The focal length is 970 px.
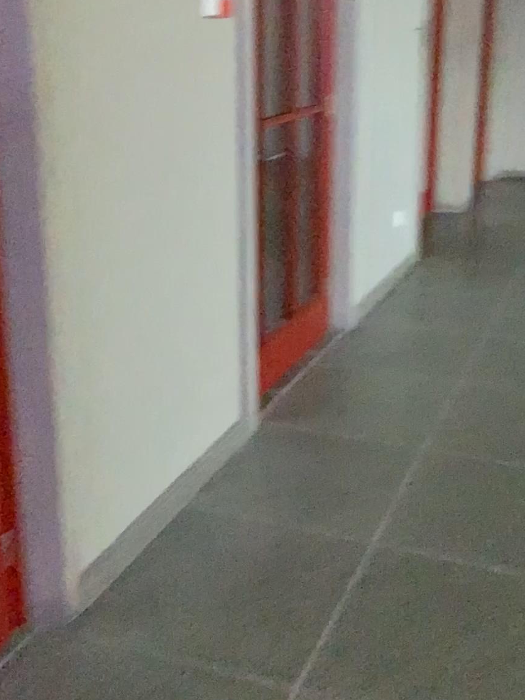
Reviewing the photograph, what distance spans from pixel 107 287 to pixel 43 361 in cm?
37

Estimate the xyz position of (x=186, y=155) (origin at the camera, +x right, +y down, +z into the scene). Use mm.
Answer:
(-241, -614, 3034)

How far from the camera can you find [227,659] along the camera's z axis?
2434mm

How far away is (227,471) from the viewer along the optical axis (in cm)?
340

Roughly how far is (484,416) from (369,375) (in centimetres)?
62

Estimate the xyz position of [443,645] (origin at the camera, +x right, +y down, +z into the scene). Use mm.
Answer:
(449, 731, 2479)

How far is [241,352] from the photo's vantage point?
3.66 meters

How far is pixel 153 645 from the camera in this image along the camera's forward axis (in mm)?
2487

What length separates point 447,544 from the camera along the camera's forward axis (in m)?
2.92

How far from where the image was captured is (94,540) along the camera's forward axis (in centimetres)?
278

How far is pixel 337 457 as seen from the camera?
3.50 metres

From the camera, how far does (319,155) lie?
4.41m

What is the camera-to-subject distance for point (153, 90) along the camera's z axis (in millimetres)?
2772

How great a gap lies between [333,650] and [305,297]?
226cm

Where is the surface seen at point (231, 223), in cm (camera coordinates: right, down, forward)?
(-11, -45, 343)
